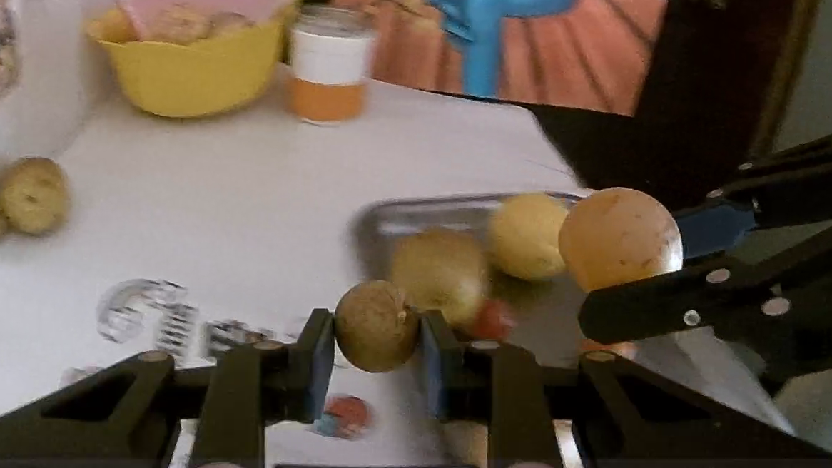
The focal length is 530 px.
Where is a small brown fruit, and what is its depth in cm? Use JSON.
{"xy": [377, 334], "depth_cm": 14.2}
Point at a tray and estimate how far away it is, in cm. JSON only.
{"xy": [414, 210], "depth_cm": 38.7}
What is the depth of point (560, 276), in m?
0.348
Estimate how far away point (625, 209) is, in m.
0.154
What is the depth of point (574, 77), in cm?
90.1
